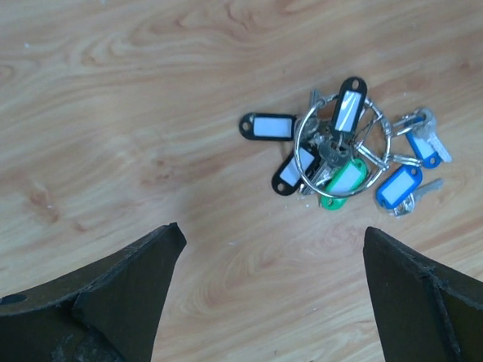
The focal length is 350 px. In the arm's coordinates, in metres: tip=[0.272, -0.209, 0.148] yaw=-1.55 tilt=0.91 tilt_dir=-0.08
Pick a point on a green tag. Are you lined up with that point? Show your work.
Green tag: pixel (350, 176)
Where the gripper would land, going straight down: (246, 214)
Offset right in the picture ≈ 0.085 m
Offset up in the picture ≈ 0.032 m
Picture right, in the arm's axes = (cos(yaw), sin(yaw)) = (cos(-1.55), sin(-1.55)) = (0.021, -1.000)
Picture up, in the arm's axes = (-sin(yaw), cos(yaw)) = (1.000, 0.021)
Move = offset right · picture right + offset up · picture up = 0.085 · (0.021, -1.000) + 0.032 · (1.000, 0.021) = (0.034, -0.084) m
Goal = tip + move = (0.272, -0.209) + (0.034, -0.084) = (0.306, -0.293) m
Length of the move = √(0.034² + (-0.084)²) = 0.091 m
Lined up (within 0.02 m)? 0.091 ≥ 0.02, so no
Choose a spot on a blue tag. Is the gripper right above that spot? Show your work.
Blue tag: pixel (427, 155)
Where the gripper would land, going straight down: (246, 214)
Offset right in the picture ≈ 0.156 m
Offset up in the picture ≈ 0.053 m
Picture right, in the arm's axes = (cos(yaw), sin(yaw)) = (cos(-1.55), sin(-1.55)) = (0.021, -1.000)
Picture up, in the arm's axes = (-sin(yaw), cos(yaw)) = (1.000, 0.021)
Move = offset right · picture right + offset up · picture up = 0.156 · (0.021, -1.000) + 0.053 · (1.000, 0.021) = (0.056, -0.155) m
Goal = tip + move = (0.272, -0.209) + (0.056, -0.155) = (0.328, -0.364) m
Length of the move = √(0.056² + (-0.155)²) = 0.165 m
Lined up (within 0.02 m)? 0.165 ≥ 0.02, so no
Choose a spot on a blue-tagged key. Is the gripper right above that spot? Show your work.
Blue-tagged key: pixel (403, 182)
Where the gripper would land, going straight down: (246, 214)
Offset right in the picture ≈ 0.135 m
Offset up in the picture ≈ 0.028 m
Picture right, in the arm's axes = (cos(yaw), sin(yaw)) = (cos(-1.55), sin(-1.55)) = (0.021, -1.000)
Picture up, in the arm's axes = (-sin(yaw), cos(yaw)) = (1.000, 0.021)
Move = offset right · picture right + offset up · picture up = 0.135 · (0.021, -1.000) + 0.028 · (1.000, 0.021) = (0.031, -0.134) m
Goal = tip + move = (0.272, -0.209) + (0.031, -0.134) = (0.303, -0.343) m
Length of the move = √(0.031² + (-0.134)²) = 0.138 m
Lined up (within 0.02 m)? 0.138 ≥ 0.02, so no
